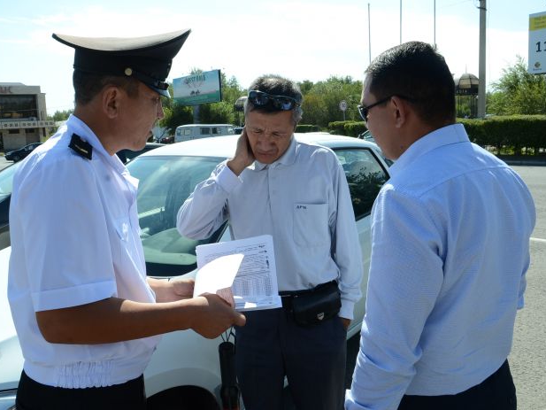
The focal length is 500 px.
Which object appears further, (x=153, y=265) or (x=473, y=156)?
(x=153, y=265)

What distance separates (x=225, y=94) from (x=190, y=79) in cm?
2138

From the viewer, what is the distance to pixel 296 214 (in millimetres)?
2471

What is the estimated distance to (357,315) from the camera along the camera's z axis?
12.3 feet

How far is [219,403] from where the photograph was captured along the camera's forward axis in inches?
92.7

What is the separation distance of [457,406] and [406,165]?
73 cm

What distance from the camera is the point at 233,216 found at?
8.42 ft

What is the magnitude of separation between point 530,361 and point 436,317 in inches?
118

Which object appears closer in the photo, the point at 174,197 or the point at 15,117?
the point at 174,197

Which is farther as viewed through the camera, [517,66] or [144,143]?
[517,66]

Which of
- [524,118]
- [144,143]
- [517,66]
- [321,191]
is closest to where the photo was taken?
[144,143]

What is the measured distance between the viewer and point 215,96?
47.6 meters

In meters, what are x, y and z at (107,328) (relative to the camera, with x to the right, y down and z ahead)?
(-0.44, 0.33, 1.34)

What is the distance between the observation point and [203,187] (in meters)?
2.52

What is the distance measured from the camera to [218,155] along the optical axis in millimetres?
3340

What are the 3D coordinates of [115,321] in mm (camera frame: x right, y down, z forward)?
(-424, 312, 1349)

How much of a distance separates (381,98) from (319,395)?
1.49 m

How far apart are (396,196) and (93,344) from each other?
36.5 inches

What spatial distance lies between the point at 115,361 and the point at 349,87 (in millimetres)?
62115

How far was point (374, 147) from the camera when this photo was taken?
4.48 m

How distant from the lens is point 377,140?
5.49 ft

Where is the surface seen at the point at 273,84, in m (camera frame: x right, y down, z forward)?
(0.00, -0.59, 2.48)

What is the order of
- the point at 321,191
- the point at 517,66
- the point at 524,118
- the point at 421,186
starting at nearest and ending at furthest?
the point at 421,186, the point at 321,191, the point at 524,118, the point at 517,66
